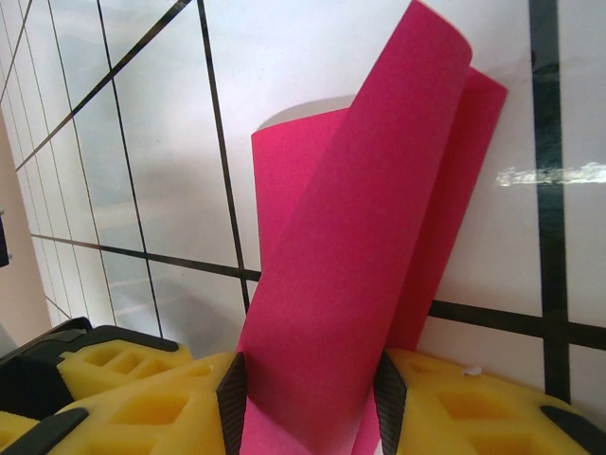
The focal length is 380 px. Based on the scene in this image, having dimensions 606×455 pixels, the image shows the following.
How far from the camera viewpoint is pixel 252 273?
134mm

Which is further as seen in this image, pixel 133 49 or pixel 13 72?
pixel 13 72

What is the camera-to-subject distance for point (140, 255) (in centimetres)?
21.9

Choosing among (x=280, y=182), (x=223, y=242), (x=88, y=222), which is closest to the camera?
(x=280, y=182)

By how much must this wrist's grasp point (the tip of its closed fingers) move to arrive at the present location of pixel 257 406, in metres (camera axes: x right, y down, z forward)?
(-0.014, 0.009, 0.000)

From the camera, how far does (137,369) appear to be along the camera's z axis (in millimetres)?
125

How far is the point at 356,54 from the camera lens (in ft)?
0.278

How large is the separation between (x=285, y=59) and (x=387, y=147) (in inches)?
1.95

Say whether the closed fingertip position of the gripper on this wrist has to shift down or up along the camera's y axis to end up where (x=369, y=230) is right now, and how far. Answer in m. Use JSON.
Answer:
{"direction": "up", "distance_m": 0.035}

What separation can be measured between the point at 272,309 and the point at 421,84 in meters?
0.055

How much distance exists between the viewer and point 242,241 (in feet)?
0.441

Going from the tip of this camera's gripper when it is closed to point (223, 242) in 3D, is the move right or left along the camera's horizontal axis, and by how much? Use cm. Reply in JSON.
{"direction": "left", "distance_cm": 3.2}

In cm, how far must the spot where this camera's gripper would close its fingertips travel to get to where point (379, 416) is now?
2.1

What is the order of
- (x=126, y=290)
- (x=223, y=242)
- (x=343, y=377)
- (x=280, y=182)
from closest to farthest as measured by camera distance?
(x=343, y=377) < (x=280, y=182) < (x=223, y=242) < (x=126, y=290)

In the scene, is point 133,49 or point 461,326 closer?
point 461,326

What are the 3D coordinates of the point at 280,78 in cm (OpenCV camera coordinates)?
(-0.6, -4.3, 10.4)

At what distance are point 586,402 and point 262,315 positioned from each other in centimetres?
6.3

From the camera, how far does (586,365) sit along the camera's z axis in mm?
63

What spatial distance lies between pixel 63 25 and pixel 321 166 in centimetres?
26.4

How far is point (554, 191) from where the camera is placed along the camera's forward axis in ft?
0.202

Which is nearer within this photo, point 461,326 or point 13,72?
point 461,326

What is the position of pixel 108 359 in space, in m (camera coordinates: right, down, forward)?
(-0.070, 0.046, 0.133)

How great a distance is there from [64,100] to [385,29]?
287 millimetres

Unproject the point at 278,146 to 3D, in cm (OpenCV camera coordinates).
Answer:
(-0.7, -2.4, 10.5)

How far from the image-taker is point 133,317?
256mm

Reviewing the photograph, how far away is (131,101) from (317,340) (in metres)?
0.164

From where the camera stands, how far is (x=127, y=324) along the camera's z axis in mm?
270
